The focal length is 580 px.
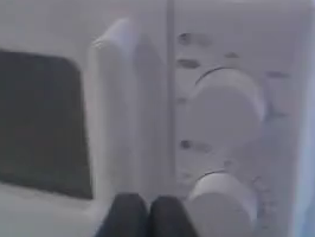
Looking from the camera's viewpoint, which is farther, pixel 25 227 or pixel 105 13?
pixel 25 227

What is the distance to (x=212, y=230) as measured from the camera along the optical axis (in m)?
0.355

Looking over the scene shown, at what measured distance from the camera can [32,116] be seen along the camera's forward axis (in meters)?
0.410

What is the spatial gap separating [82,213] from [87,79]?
12.1cm

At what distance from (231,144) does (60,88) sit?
0.416 feet

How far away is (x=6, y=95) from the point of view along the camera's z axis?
1.338 feet

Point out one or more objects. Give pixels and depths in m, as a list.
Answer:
- handle [115, 109]: 0.332 m

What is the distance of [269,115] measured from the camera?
0.309 m

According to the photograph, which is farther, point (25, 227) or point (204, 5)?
point (25, 227)

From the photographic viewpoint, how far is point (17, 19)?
0.359m

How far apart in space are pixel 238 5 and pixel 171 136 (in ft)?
0.301

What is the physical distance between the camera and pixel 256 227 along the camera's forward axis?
0.349 meters

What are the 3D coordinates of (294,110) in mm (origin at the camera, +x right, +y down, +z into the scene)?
(71, -4, 305)

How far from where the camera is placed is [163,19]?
305mm

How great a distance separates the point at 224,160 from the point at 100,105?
0.077 m

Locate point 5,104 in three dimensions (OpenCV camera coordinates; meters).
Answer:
(-0.108, -0.010, 0.413)

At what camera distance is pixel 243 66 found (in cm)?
30.0
